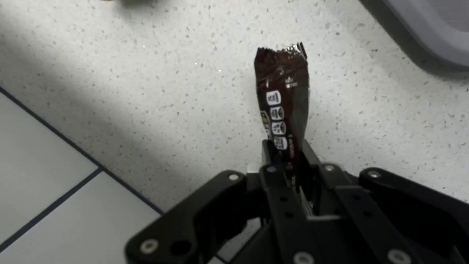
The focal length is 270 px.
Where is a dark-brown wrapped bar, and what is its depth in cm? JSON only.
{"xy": [283, 104], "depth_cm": 13.7}
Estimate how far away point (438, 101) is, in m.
0.195
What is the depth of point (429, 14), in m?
0.165
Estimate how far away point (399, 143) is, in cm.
21.1
